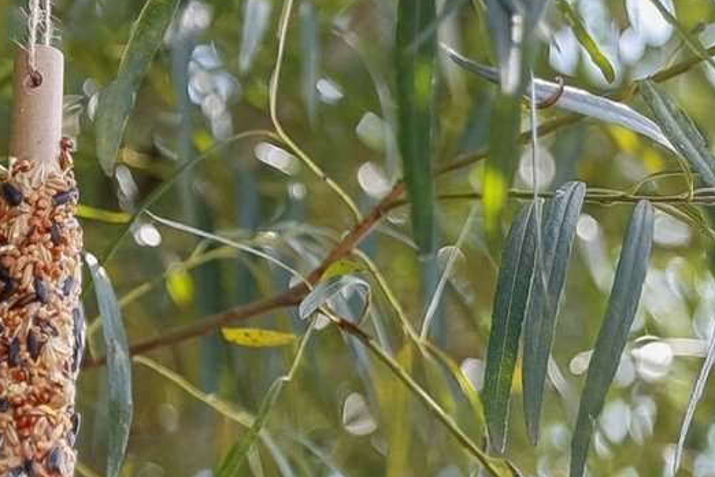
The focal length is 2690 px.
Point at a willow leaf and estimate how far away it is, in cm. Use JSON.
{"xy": [418, 78], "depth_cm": 69.2}
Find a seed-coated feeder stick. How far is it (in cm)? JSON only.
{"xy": [28, 368], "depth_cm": 75.8}
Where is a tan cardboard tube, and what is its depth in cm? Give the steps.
Location: (37, 104)
Edges: (37, 163), (40, 45)
Span in the image = √((40 − 37)² + (163 − 45)²) = 118 px
True span ≈ 3.3 cm
Depth = focal length × true span / span in the image = 2690 × 3.3 / 118 = 75.2 cm
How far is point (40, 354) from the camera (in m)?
0.76
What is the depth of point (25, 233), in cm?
76.4
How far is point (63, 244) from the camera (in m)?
0.77
